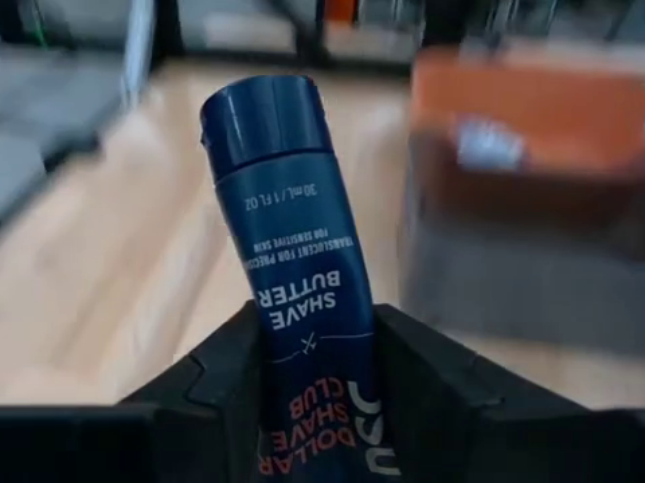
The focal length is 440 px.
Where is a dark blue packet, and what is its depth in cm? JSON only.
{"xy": [277, 201], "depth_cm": 9.1}
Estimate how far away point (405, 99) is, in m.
0.528
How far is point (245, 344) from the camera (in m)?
0.079
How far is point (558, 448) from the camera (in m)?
0.043
